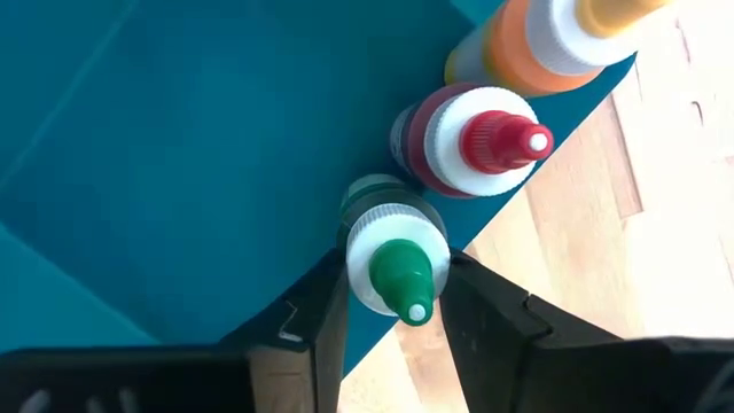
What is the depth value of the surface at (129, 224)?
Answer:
roughly 192 mm
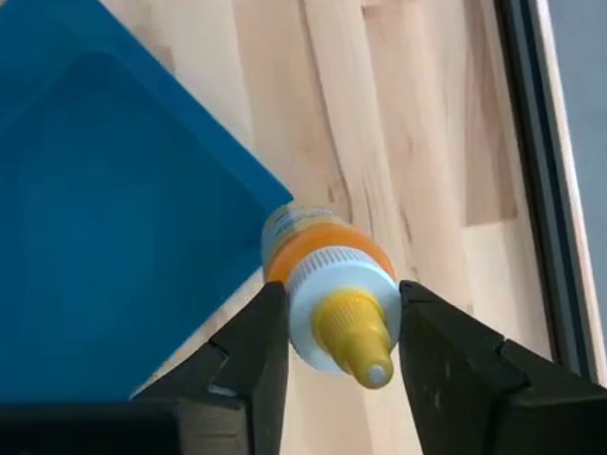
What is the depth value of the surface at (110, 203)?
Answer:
roughly 293 mm
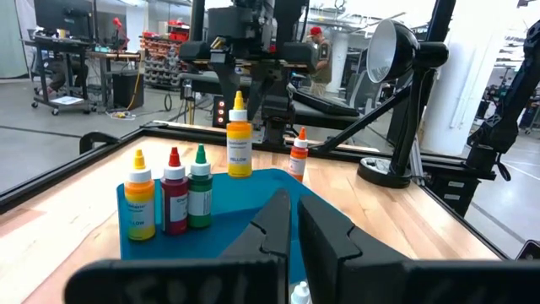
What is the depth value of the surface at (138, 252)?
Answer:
roughly 351 mm
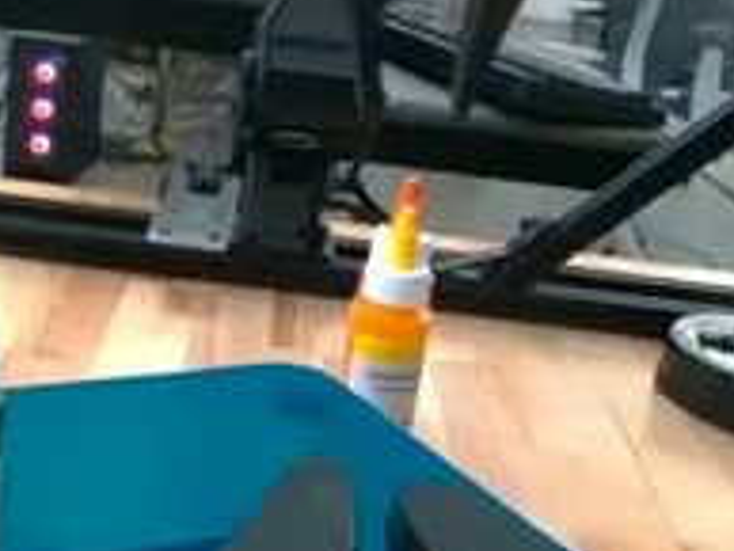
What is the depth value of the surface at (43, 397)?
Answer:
roughly 429 mm
